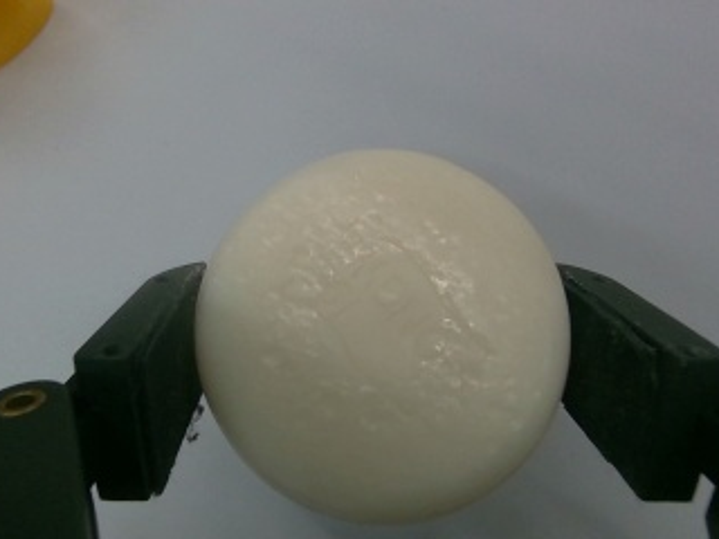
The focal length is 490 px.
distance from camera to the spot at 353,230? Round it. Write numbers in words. Three inches.
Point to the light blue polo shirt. Not found.
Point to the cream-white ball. 383,337
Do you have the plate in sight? No.
